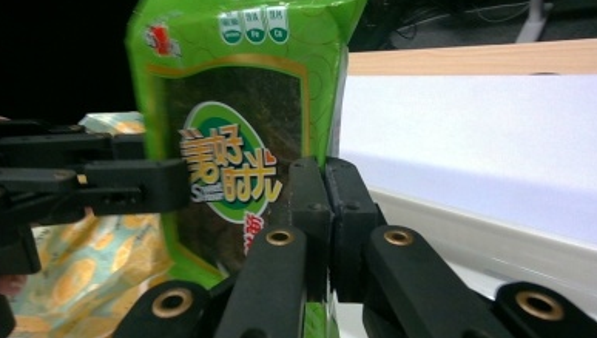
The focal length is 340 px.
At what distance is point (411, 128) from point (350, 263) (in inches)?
10.91

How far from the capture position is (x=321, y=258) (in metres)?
0.075

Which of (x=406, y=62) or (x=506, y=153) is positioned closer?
(x=506, y=153)

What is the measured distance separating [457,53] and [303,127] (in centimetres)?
39.6

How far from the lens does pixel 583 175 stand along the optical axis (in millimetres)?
234

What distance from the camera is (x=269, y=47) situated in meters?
0.101

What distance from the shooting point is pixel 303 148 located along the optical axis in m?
0.106

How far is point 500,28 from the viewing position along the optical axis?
60.56 inches

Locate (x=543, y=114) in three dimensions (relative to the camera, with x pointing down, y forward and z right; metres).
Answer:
(-0.045, 0.282, 0.204)

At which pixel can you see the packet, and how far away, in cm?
[235,94], 11.6 cm

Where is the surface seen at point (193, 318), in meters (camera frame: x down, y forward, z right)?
(0.024, 0.053, -0.017)

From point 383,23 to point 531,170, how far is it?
173.9cm

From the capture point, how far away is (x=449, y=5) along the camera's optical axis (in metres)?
1.687

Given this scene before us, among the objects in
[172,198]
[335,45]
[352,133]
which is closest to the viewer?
[335,45]

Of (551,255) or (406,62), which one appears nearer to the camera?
(551,255)

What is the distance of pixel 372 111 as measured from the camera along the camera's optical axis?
36.9 centimetres

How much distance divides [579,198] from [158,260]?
0.302m

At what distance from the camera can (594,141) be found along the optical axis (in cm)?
24.8
